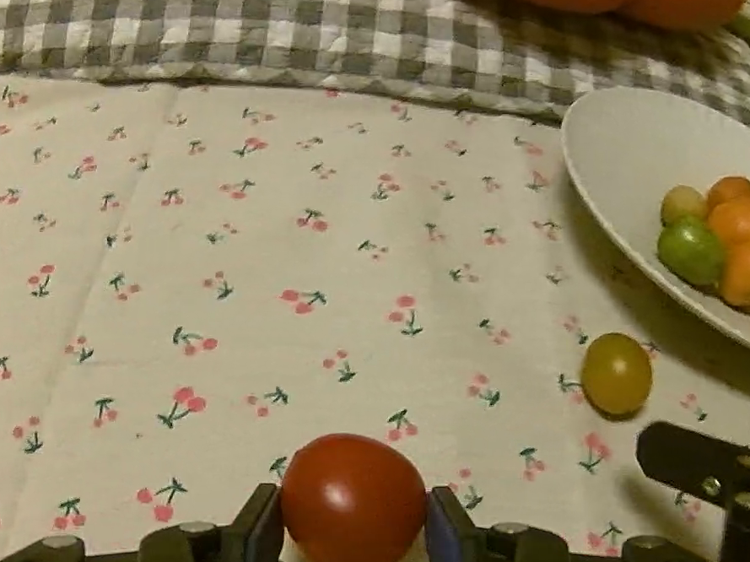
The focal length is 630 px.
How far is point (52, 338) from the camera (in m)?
0.224
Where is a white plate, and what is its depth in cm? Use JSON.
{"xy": [633, 144], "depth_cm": 31.9}
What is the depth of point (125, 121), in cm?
31.3
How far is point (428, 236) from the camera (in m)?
0.276
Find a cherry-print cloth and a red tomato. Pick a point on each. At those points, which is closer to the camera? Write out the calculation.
Cherry-print cloth: at (79, 308), depth ≈ 23.4 cm
Red tomato: at (352, 499), depth ≈ 14.1 cm
Depths: 14.1 < 23.4
Closer: red tomato
